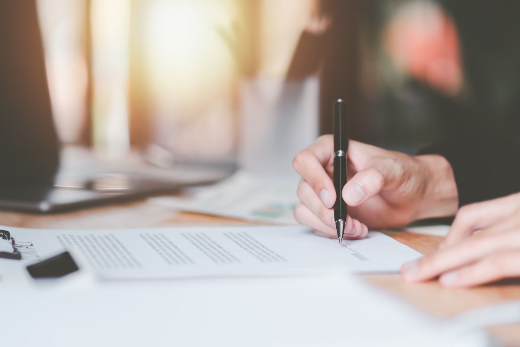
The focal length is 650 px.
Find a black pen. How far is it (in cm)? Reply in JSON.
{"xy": [339, 164], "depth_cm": 59.2}
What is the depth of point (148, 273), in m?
0.468
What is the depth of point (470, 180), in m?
0.697
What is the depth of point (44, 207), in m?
0.683
